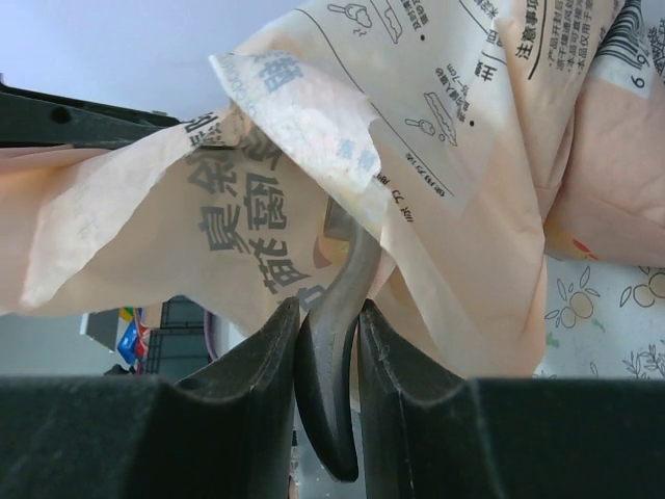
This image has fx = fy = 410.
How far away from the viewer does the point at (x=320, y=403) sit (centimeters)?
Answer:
10.8 cm.
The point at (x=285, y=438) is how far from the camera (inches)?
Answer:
4.0 in.
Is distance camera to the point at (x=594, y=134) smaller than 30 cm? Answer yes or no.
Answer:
Yes.
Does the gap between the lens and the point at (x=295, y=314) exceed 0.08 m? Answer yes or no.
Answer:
Yes.
